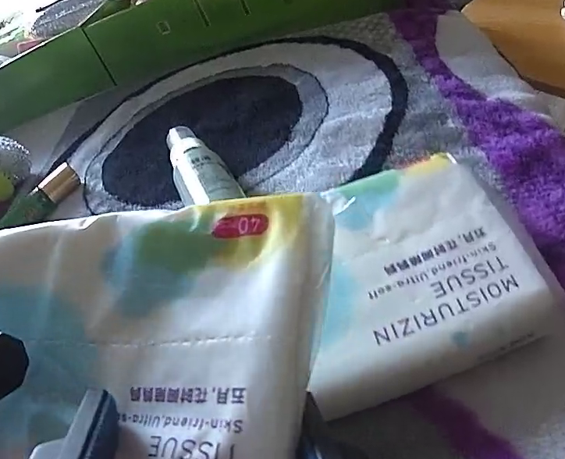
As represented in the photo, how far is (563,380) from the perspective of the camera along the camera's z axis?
12.3 cm

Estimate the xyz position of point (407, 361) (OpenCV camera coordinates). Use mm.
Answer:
(37, 37, 130)

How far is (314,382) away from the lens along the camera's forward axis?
5.24 inches

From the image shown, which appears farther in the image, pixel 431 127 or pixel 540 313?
pixel 431 127

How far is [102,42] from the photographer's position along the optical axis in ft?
1.28

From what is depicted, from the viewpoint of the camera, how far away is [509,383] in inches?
5.05

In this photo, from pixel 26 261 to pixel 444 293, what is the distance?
131 millimetres

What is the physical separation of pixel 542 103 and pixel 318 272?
192mm

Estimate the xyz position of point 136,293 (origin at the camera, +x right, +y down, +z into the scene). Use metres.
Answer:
(-0.039, 0.017, 0.122)

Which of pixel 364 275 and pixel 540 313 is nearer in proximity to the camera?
pixel 540 313

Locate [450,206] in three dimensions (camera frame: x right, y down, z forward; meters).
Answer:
(0.058, -0.009, 0.158)

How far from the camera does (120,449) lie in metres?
0.10

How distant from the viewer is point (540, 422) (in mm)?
116

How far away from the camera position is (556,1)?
56.5 centimetres

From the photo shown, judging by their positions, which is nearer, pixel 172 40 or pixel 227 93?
pixel 227 93

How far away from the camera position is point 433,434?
12.5cm

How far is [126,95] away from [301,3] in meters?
0.17

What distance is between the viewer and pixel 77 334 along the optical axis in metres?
0.12

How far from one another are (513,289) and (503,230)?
22 millimetres

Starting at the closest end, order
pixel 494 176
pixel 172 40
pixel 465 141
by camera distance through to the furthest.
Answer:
pixel 494 176, pixel 465 141, pixel 172 40

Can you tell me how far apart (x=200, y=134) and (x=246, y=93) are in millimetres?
49

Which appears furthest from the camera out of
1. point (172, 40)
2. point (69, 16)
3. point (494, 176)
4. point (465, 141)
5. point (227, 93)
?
point (69, 16)

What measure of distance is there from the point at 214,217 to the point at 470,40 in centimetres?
24.7
